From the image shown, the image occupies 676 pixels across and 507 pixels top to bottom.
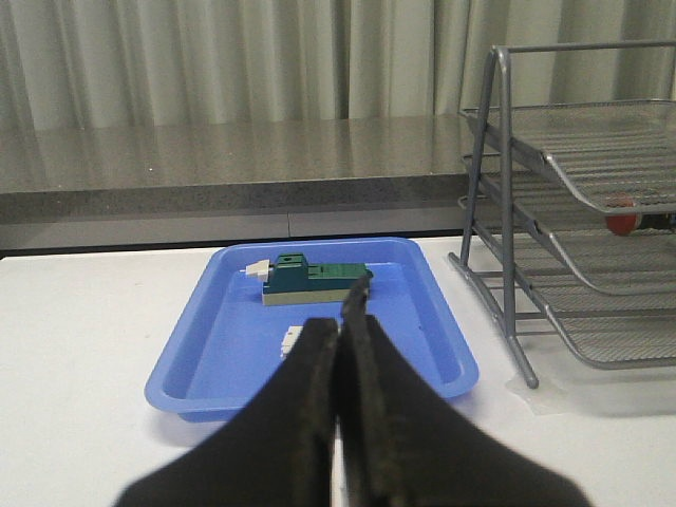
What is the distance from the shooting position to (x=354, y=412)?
0.088 meters

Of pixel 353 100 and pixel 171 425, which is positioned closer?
pixel 171 425

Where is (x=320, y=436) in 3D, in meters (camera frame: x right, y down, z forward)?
(-0.003, 0.031, 0.077)

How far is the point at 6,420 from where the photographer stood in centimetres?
42.1

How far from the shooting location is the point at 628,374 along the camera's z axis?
17.53 inches

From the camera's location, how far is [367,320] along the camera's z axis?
0.113 meters

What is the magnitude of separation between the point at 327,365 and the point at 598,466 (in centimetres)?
33.7

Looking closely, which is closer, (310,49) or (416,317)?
(416,317)

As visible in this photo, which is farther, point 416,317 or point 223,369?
point 416,317

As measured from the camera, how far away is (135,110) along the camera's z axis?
130.0 centimetres

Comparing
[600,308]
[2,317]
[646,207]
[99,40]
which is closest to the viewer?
[646,207]

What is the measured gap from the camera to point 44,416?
425mm

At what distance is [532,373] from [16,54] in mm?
1311

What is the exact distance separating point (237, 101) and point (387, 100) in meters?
0.375

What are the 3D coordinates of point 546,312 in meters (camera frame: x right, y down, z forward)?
(0.166, 0.065, 0.415)

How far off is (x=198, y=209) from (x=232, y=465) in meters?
0.709

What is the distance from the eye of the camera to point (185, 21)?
1236mm

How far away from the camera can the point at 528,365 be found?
0.442 meters

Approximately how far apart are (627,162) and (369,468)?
531mm

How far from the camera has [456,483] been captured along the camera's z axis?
0.060m

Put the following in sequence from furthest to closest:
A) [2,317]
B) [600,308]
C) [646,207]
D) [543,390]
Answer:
[2,317] → [600,308] → [543,390] → [646,207]

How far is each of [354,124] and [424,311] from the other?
76.2 cm

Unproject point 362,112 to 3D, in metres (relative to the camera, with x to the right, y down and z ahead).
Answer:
(0.061, -0.295, 1.303)
